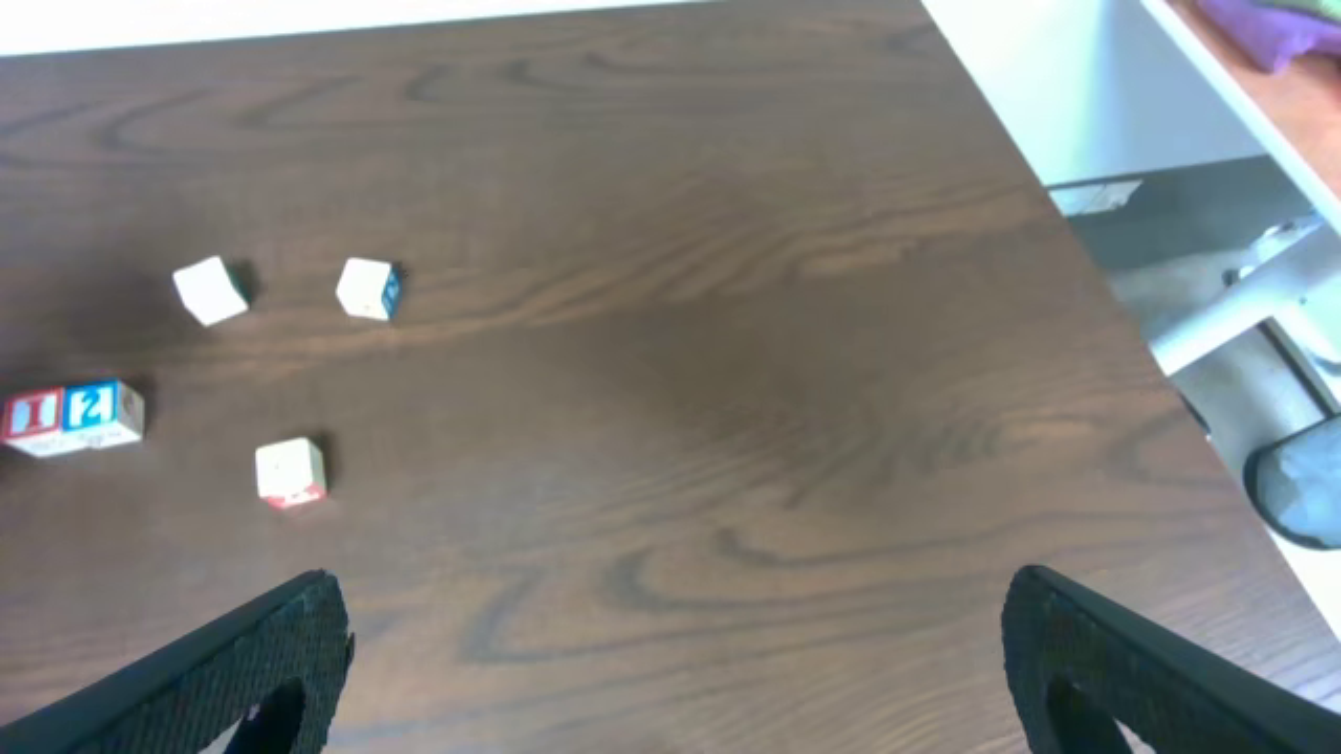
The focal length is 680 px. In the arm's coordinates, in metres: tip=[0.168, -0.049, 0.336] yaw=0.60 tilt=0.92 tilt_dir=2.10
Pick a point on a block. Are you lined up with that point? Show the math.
Block: at (290, 470)
Where the gripper would land if lowered straight down: (606, 709)
Error right in the image: about -0.200 m
Error up in the image: about 0.126 m
Image right, in the arm's axes = (cos(yaw), sin(yaw)) = (cos(0.60), sin(0.60)) = (0.825, 0.565)
Image up, in the arm's axes = (-sin(yaw), cos(yaw)) = (-0.565, 0.825)
Move = error right * image right + error up * image up = -0.200 * (0.825, 0.565) + 0.126 * (-0.565, 0.825) = (-0.236, -0.009) m
Goal = tip + move = (0.168, -0.049) + (-0.236, -0.009) = (-0.068, -0.058) m
Length of the move = sqrt((-0.236)^2 + (-0.009)^2) = 0.236 m
Lined up (within 0.02 m)? 0.236 >= 0.02, so no
